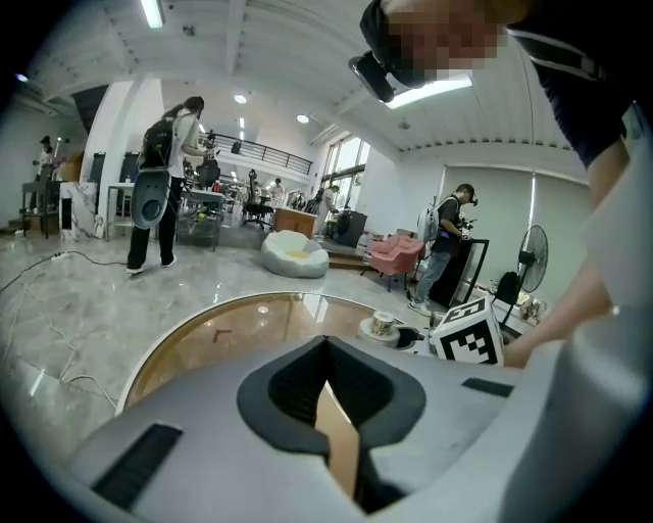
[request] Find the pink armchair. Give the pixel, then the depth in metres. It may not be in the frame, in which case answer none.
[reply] (396, 256), 2.01 metres
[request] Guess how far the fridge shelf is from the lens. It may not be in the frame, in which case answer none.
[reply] none
